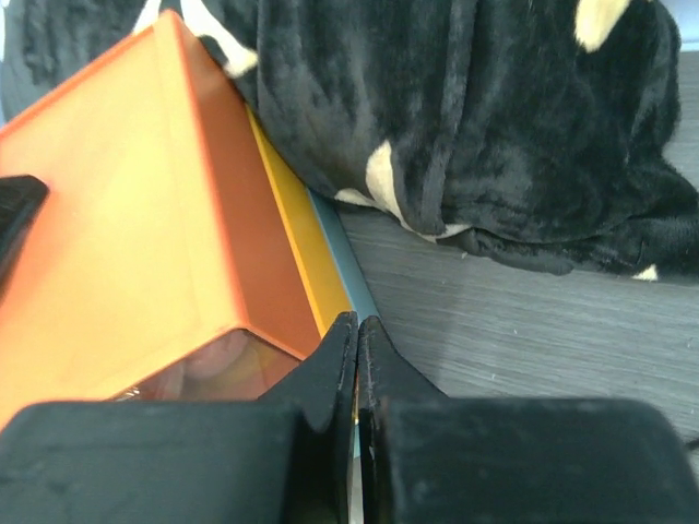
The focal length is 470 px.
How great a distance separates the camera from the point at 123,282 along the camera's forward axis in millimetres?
195

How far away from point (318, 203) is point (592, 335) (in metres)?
0.23

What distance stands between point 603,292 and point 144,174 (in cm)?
29.4

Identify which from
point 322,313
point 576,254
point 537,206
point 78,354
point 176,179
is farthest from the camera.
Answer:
point 576,254

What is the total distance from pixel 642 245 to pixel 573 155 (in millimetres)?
80

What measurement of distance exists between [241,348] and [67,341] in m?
0.08

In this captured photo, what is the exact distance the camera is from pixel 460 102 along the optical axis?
260 mm

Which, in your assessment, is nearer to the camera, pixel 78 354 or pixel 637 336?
pixel 78 354

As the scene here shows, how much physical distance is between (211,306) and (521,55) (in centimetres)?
20.3

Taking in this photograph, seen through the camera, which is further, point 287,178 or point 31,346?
point 287,178

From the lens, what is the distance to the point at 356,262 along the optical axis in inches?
16.31

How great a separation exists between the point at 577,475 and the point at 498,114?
10.31 inches

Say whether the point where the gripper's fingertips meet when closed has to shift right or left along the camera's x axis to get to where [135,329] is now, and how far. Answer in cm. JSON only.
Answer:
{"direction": "left", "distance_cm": 8.2}

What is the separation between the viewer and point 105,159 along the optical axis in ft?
0.81

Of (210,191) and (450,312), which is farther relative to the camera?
(450,312)

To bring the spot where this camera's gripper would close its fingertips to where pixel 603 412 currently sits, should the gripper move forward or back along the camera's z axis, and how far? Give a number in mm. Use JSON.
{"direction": "back", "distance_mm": 116}

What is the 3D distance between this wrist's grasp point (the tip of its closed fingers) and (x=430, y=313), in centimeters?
22.8

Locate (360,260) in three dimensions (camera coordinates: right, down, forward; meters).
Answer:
(0.011, -0.001, 0.418)

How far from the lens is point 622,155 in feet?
1.03

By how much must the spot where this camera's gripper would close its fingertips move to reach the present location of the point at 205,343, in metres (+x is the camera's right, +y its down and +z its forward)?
(-0.050, 0.007, 0.010)

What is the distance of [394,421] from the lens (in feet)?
0.12

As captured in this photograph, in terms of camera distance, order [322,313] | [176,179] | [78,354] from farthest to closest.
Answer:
[322,313] > [176,179] > [78,354]

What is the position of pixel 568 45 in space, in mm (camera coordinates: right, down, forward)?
(119, -117, 251)

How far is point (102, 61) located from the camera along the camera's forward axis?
0.962ft

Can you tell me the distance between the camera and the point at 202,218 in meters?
0.19

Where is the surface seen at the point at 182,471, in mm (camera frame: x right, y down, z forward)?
(-11, 14, 32)

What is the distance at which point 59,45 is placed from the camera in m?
0.38
